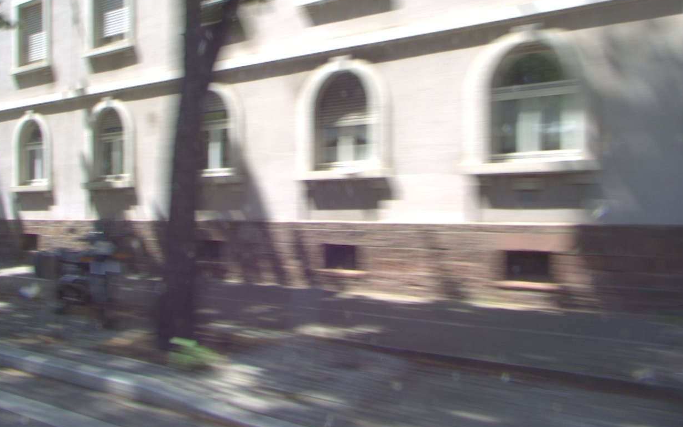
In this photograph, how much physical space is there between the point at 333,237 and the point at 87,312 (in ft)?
13.3

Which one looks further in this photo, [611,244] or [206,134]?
[611,244]

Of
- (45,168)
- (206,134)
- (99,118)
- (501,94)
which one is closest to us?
(206,134)

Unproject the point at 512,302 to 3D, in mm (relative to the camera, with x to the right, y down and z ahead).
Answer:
(2430, 1219, 7958)

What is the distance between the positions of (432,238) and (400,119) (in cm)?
191

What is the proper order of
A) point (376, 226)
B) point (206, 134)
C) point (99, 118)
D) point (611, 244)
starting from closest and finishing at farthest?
point (206, 134)
point (611, 244)
point (376, 226)
point (99, 118)

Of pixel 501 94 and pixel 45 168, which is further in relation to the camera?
pixel 45 168

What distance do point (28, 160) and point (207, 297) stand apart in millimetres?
8763

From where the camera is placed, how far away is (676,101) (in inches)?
280

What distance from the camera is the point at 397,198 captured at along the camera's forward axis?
8.87 meters

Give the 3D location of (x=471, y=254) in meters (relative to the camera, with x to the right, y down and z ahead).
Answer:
(1.92, 0.58, 8.23)

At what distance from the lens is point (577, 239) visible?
24.9 feet

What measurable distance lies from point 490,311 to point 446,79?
3404mm

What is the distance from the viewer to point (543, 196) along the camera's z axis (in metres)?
7.86

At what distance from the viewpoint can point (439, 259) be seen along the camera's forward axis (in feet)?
27.8

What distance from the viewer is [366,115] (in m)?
9.25

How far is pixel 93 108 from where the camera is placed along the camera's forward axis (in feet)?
40.9

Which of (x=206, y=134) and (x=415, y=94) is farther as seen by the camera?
(x=415, y=94)

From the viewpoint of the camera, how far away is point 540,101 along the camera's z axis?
318 inches

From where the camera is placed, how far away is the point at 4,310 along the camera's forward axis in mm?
7530

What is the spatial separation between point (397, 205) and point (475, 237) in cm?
135

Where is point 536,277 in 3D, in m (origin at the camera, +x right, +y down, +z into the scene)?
(2.76, 0.87, 7.97)

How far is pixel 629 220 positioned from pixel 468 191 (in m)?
2.11
